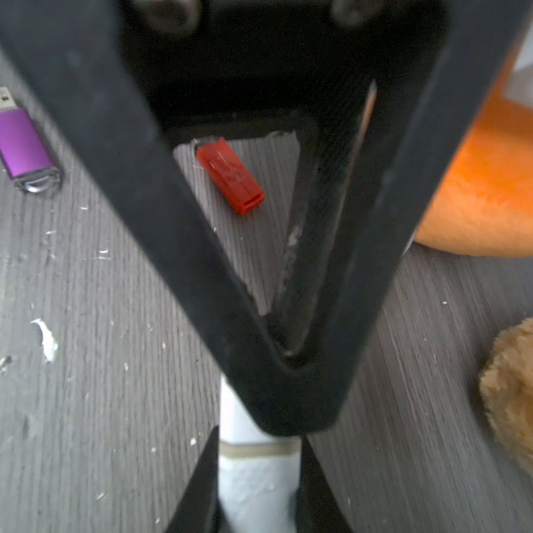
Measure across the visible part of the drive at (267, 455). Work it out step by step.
True size ≈ 1.9 cm
Endpoints: (218, 454), (301, 457)
Apparent size = √((301 − 218)² + (457 − 454)²) = 83 px
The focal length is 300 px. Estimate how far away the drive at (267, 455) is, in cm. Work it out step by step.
Distance from the camera = focal length × true size / apparent size = 300 × 1.9 / 83 = 6.9 cm
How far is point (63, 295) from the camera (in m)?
0.118
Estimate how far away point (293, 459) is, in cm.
6.7
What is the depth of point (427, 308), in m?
0.165
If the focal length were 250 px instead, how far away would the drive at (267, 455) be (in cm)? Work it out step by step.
Distance from the camera = focal length × true size / apparent size = 250 × 1.9 / 83 = 5.7 cm
